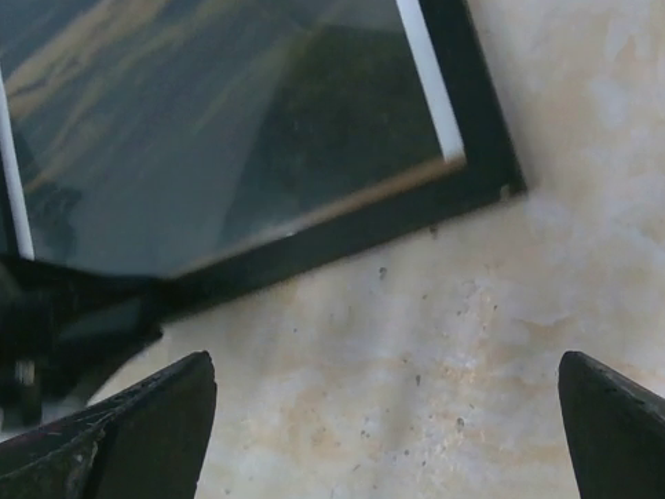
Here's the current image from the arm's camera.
Seen from the camera, the point at column 654, row 459 lies at a depth of 9 cm.
Looking at the point at column 164, row 352 and the point at column 550, row 181, the one further back is the point at column 164, row 352.
Of the point at column 643, row 412 and the point at column 309, row 117, the lower depth value goes to the point at column 643, row 412.
